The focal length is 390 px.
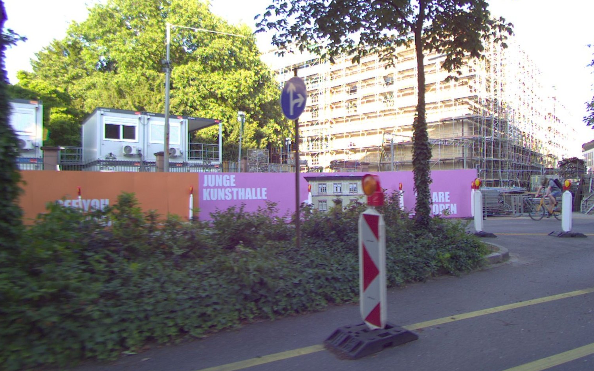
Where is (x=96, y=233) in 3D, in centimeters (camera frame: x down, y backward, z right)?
(54, -454, -234)

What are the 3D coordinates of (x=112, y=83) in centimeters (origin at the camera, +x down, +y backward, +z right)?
(-826, -3269, -1556)

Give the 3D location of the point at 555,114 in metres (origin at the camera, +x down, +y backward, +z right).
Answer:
(-13.12, -73.78, 49.72)

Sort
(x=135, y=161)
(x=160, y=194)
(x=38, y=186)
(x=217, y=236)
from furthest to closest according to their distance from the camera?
(x=135, y=161)
(x=160, y=194)
(x=38, y=186)
(x=217, y=236)

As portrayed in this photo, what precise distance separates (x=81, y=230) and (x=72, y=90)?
36049 millimetres

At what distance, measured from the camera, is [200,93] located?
35.8 meters

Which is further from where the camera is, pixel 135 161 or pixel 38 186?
pixel 135 161

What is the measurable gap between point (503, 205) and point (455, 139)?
23.2m

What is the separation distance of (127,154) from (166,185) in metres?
9.79

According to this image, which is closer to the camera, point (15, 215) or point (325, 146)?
point (15, 215)

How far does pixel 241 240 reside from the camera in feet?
20.3

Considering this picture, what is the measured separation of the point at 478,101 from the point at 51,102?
39123 mm

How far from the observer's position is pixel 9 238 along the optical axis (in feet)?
12.0

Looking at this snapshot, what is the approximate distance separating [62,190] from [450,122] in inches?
1502

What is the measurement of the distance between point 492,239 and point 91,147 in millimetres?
20901

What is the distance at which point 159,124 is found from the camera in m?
23.1

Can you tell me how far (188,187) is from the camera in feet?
46.0

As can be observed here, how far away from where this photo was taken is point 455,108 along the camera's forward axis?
4078 cm

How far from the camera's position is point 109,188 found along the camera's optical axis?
1314 cm

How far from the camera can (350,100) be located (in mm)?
51206

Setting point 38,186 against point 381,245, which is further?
point 38,186

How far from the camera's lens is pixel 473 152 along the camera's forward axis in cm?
4234

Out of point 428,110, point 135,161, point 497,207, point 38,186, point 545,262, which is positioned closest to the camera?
point 545,262
